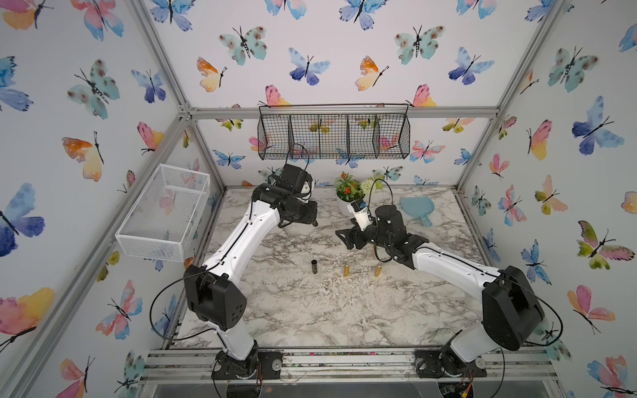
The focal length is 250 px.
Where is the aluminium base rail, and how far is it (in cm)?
(162, 364), 76.3 cm
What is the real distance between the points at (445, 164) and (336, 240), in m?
0.624
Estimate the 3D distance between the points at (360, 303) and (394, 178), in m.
0.651
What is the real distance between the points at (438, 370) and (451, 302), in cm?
23.0
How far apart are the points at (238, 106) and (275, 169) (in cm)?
32.7
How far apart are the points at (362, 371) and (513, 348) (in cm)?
44.2
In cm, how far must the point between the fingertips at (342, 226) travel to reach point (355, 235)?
10.9
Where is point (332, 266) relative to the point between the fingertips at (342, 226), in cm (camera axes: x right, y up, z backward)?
-3.3, -16.3, -13.0
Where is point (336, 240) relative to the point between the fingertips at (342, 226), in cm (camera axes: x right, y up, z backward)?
-1.4, -7.2, -19.9
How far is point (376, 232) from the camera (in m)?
0.723
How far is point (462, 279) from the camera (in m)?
0.511
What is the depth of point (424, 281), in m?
0.928
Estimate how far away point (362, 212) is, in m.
0.729
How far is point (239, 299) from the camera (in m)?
0.481
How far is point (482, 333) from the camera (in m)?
0.524
